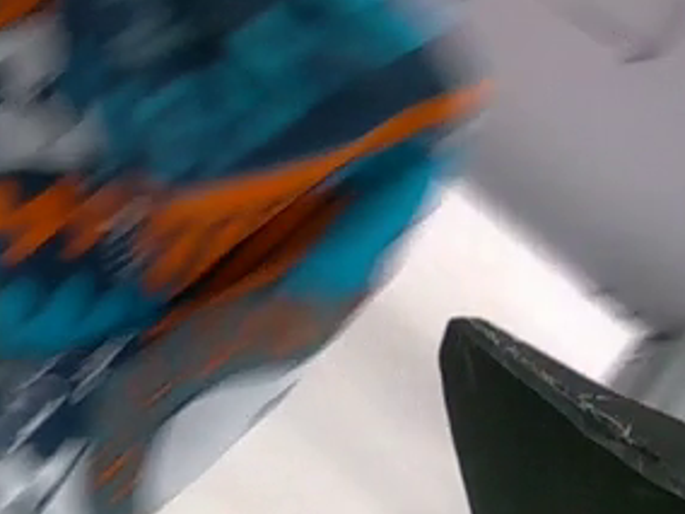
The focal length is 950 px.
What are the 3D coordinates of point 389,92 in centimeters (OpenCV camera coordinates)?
(1.3, -5.1, 29.4)

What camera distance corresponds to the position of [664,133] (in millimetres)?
843

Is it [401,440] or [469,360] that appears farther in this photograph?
[401,440]

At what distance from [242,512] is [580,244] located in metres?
0.47

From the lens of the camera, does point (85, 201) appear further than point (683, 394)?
No

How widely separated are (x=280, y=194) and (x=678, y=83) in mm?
594

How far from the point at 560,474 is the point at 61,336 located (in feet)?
0.90

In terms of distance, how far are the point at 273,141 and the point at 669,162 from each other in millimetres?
620

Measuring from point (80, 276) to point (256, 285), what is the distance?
0.07 meters

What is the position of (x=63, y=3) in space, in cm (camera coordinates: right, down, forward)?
(-9.4, -8.6, 30.5)

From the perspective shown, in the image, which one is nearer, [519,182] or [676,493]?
[676,493]

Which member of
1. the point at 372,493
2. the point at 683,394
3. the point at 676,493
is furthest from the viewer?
the point at 683,394

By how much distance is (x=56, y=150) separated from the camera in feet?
1.08

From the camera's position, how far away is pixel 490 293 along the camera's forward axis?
32.32 inches

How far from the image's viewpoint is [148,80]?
0.31 metres

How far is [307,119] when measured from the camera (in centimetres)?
30.3

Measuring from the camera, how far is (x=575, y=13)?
2.749ft

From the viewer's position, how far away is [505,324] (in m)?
0.81

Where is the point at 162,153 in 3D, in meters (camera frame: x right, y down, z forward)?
(-0.062, -0.036, 0.318)

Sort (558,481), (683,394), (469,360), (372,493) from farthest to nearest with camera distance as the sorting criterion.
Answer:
(683,394) > (372,493) > (469,360) > (558,481)

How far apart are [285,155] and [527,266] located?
0.58 meters

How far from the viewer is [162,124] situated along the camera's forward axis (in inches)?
12.38

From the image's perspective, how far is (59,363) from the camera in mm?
353
